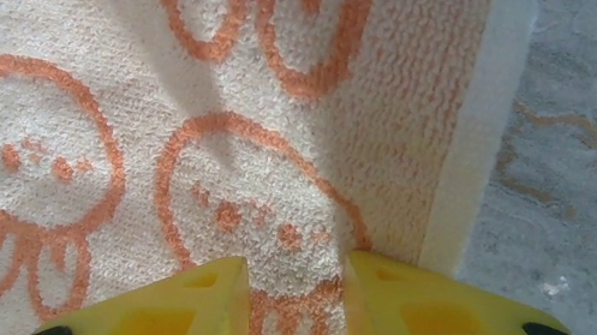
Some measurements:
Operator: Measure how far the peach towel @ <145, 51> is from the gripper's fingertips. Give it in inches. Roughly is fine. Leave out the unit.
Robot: 2
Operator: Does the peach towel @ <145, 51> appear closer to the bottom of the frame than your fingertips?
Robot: no
